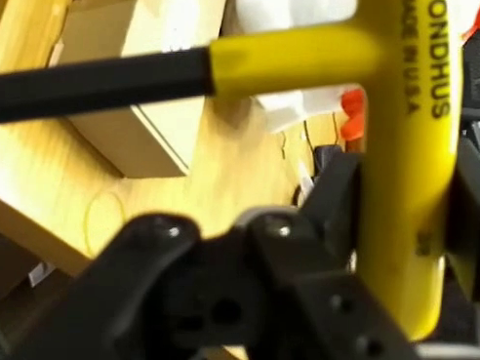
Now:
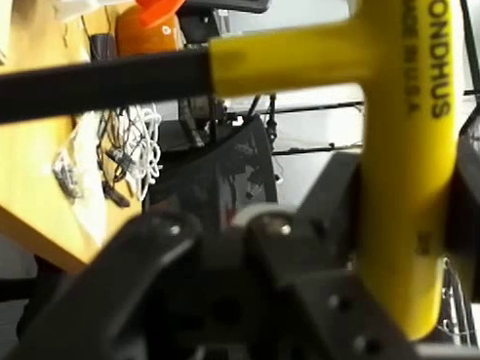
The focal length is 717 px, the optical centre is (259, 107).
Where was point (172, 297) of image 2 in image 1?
on the gripper
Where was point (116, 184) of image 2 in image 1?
hidden
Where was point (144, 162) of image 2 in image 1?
hidden
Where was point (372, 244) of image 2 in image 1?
on the gripper
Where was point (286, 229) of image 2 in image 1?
on the gripper
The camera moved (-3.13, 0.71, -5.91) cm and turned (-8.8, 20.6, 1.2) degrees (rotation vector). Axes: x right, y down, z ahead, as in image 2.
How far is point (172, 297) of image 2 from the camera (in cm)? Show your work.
In image 1: it moves with the camera, so can't triangulate
Estimated depth ≈ 10.4 cm
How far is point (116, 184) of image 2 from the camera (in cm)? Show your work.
In image 1: hidden, so can't triangulate
Estimated depth ≈ 92.5 cm
